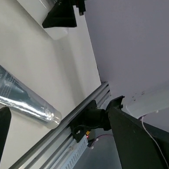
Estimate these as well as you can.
What is the separation between the fingertips and the silver tube located at (11,94) in cm? Answer in a sentence.

It's 19.2 centimeters.

